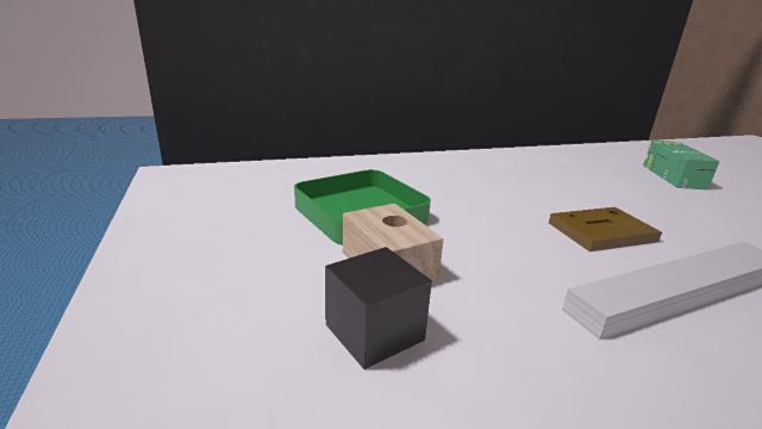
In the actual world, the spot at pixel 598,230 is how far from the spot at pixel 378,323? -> 269 mm
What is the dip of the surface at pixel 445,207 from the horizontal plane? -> 0 deg
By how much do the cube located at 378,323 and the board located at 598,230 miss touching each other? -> 205 mm
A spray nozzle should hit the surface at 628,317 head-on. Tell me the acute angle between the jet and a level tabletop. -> 1 deg
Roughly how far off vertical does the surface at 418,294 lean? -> 0 deg
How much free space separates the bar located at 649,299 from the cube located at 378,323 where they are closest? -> 110 mm
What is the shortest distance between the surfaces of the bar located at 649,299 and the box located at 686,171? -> 191 mm
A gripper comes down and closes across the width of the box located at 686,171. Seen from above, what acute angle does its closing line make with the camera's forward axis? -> 87 deg
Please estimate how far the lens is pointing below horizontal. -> 25 deg
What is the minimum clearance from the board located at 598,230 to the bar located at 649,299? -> 47 mm
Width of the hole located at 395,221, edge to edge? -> 21 mm
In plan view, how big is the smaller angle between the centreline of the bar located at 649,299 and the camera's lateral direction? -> 24 deg
